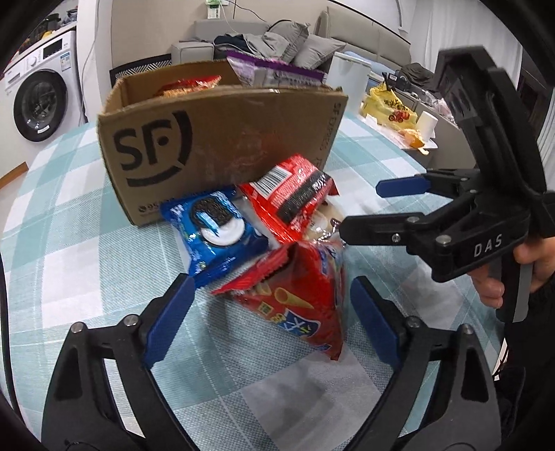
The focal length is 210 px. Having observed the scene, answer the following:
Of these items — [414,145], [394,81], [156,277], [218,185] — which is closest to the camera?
[156,277]

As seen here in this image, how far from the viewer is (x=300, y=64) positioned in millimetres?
1664

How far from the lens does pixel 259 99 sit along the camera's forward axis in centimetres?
15.7

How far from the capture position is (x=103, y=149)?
11.9 cm

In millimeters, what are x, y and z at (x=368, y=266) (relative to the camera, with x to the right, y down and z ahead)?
(102, 52, 205)

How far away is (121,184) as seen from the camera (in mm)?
149

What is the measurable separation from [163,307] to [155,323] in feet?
0.04

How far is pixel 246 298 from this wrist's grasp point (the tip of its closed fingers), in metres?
0.03

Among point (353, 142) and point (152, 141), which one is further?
point (353, 142)

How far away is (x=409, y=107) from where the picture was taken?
1.09 m

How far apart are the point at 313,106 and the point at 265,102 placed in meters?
0.06

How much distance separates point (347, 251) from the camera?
0.706ft

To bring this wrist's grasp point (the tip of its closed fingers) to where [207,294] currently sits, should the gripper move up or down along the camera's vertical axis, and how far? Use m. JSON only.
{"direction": "down", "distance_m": 0.030}

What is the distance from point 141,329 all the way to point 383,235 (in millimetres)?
140

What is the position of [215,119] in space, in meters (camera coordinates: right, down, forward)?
(-0.045, -0.078, 0.153)

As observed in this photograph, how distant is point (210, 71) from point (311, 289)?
0.33m

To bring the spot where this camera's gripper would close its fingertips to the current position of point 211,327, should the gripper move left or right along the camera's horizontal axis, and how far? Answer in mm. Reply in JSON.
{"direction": "left", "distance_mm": 48}

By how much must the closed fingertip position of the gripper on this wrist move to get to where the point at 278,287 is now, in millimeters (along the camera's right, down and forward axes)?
(4, 1, -24)

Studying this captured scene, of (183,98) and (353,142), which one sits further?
(353,142)

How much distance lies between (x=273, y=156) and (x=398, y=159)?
13.37 inches

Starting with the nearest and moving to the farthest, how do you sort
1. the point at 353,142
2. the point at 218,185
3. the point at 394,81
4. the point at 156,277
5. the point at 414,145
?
the point at 156,277 < the point at 218,185 < the point at 353,142 < the point at 414,145 < the point at 394,81

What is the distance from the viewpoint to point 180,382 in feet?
0.37

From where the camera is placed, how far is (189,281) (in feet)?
0.35

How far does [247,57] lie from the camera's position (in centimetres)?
16.7

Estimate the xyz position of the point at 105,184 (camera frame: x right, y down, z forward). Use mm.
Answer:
(-236, -47, 233)

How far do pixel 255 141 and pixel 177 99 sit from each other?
0.09 meters

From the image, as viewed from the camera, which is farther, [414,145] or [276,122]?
[414,145]
